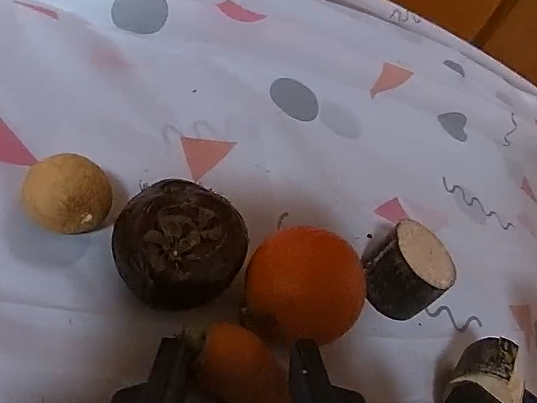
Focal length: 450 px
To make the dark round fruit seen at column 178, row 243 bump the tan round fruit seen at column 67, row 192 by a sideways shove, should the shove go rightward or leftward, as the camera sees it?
Leftward
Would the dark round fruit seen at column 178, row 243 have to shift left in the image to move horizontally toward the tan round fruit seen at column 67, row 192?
Yes
